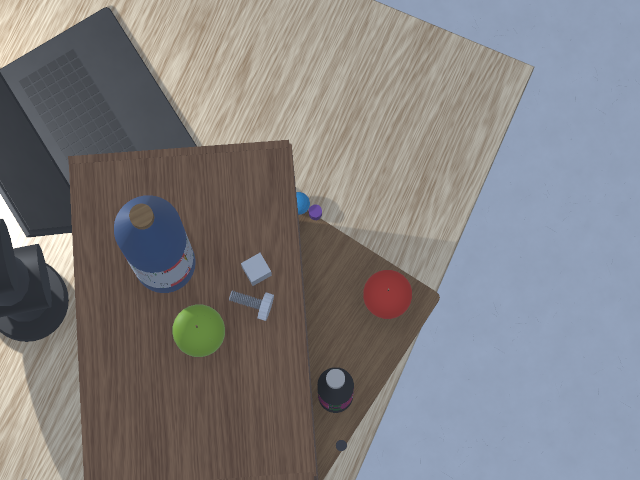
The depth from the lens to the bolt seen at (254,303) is 2.5 m.
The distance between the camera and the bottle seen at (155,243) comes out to 2.3 m.
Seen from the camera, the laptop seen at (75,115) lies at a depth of 3.1 m.
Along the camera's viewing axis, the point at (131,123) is 3.1 m out.
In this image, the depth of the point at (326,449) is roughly 3.0 m.
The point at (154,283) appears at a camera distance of 2.4 m.
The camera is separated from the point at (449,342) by 3.7 m.
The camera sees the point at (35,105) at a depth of 3.1 m.
